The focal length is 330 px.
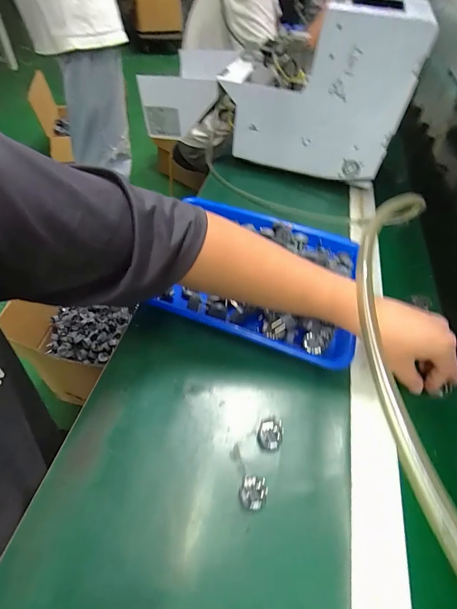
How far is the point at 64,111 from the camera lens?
233.8 cm

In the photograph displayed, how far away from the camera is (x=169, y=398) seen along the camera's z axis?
0.40 meters

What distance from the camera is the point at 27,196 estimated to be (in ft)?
0.71

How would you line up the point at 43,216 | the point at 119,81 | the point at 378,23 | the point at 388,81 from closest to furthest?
the point at 43,216
the point at 378,23
the point at 388,81
the point at 119,81

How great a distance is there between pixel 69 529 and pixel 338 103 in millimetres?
734

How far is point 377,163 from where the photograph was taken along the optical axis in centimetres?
64.1

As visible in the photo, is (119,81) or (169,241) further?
(119,81)

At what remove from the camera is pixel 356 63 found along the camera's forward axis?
0.54 metres

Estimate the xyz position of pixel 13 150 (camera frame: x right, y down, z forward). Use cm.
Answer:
(-14.7, -10.6, 22.0)

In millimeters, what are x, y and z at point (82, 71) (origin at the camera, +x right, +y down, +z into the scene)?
(-517, -826, 1142)

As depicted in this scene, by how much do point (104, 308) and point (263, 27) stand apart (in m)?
0.98

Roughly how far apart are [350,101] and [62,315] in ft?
2.98

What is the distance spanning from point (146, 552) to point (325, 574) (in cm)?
16.1

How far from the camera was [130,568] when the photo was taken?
303 millimetres

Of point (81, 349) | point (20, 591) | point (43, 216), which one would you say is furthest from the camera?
point (81, 349)

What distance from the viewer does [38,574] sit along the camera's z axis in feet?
0.94

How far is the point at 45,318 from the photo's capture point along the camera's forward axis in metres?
1.00

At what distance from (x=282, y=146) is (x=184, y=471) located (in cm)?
62.2

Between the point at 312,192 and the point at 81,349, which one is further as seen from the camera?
the point at 81,349

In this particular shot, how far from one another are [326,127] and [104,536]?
28.10 inches

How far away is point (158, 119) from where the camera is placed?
733 mm

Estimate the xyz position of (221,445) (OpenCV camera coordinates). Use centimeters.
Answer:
(-0.8, 15.1, 35.9)

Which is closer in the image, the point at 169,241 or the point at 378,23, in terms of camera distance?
the point at 169,241
